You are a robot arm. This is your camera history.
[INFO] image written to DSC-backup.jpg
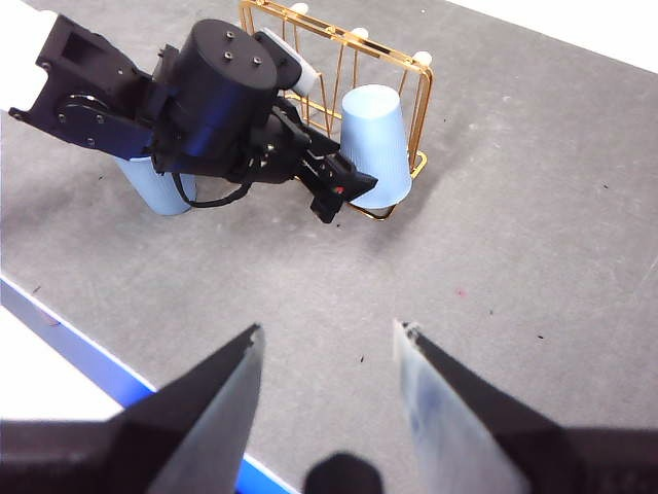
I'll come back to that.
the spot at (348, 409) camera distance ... 43.0 cm
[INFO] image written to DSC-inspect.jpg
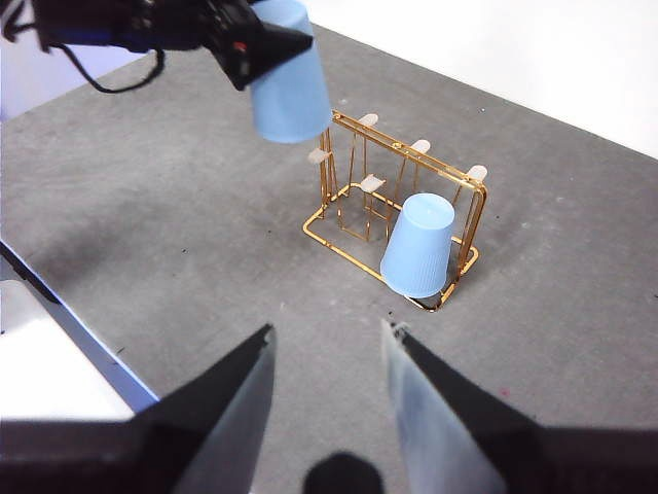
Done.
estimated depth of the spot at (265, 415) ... 11.4 cm
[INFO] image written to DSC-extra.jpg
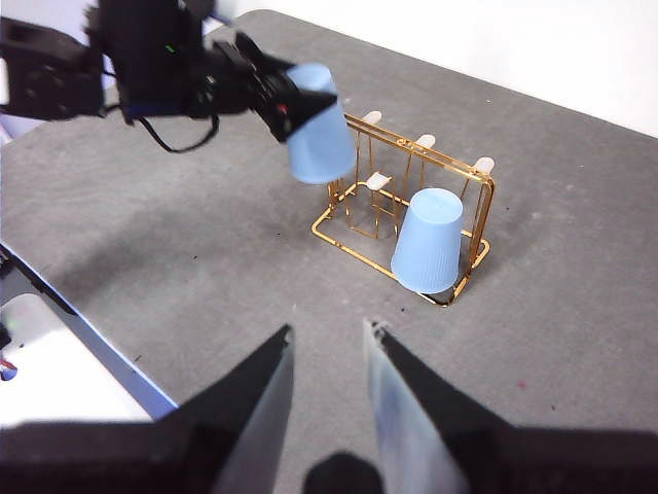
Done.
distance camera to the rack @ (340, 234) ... 66.3 cm
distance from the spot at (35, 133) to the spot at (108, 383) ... 54.4 cm
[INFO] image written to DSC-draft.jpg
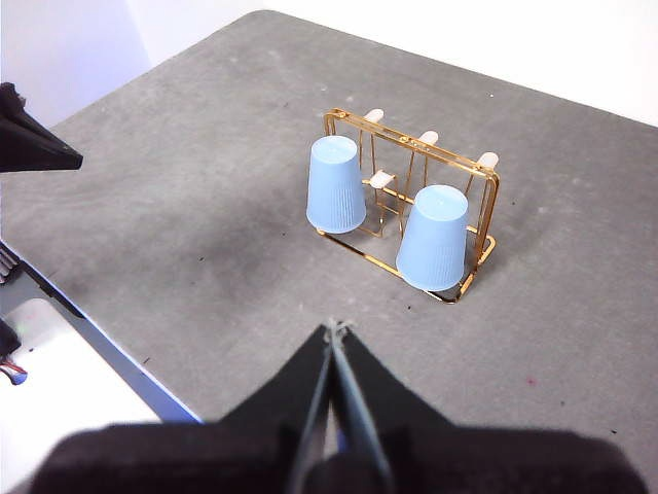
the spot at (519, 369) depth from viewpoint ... 51.9 cm
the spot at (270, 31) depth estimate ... 103.2 cm
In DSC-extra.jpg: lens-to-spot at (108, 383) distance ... 53.8 cm
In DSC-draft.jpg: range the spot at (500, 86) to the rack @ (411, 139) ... 43.4 cm
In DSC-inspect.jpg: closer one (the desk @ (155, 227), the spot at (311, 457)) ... the spot at (311, 457)
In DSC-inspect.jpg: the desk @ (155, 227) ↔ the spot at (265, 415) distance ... 60.8 cm
